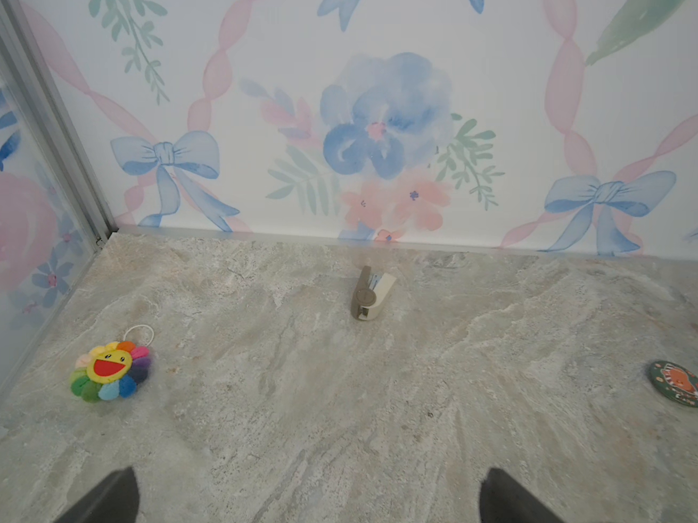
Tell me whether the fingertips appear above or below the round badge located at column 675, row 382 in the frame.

below

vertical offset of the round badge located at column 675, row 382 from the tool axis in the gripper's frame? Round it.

16 cm down

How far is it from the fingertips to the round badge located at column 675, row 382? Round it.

45 cm

